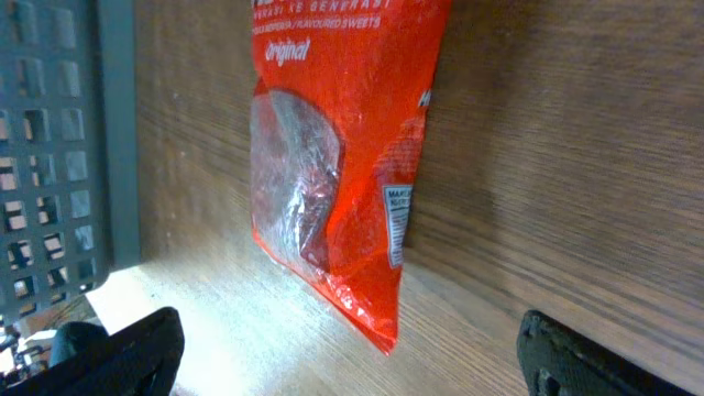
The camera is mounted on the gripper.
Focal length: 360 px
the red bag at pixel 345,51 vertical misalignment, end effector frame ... up 7 cm
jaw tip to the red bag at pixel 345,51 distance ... 9 cm
